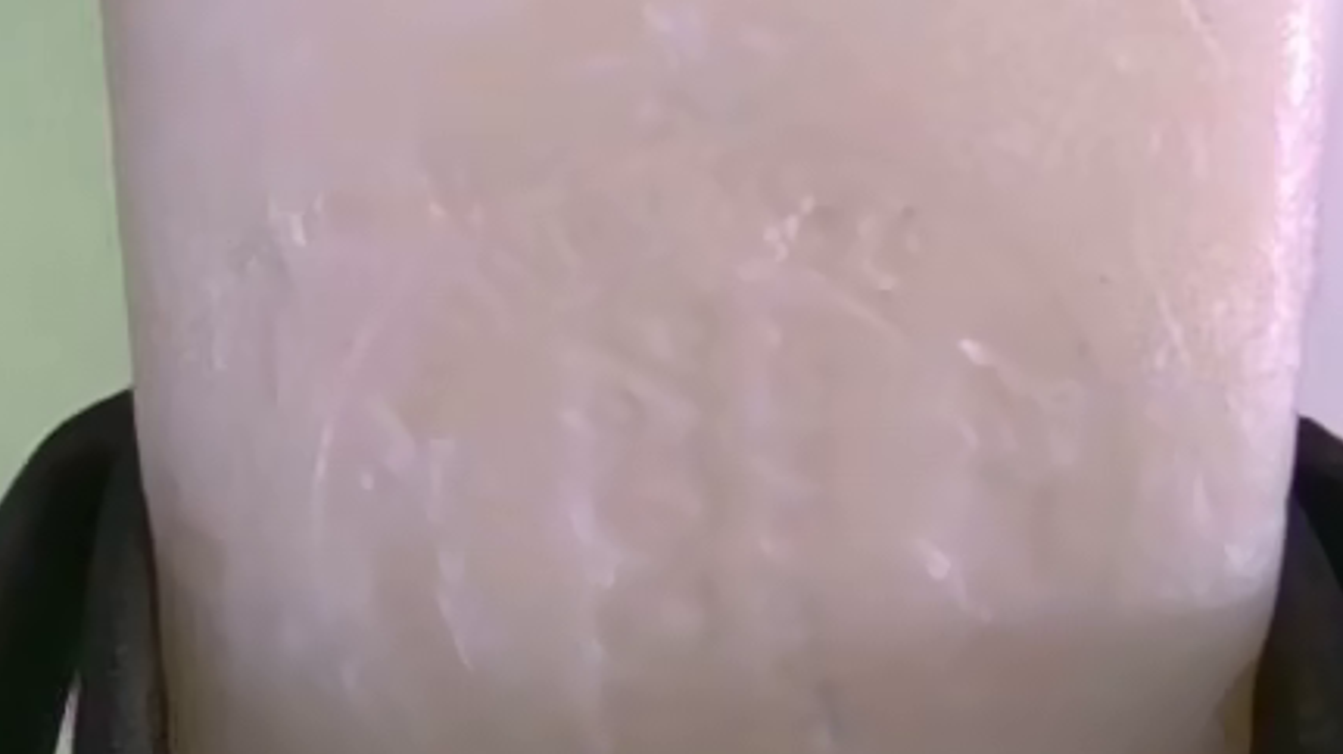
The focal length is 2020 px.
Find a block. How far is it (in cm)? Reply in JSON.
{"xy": [696, 356], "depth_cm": 9.6}
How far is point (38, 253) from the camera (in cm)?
30.6
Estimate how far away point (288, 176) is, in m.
0.096
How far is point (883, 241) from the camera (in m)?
0.095
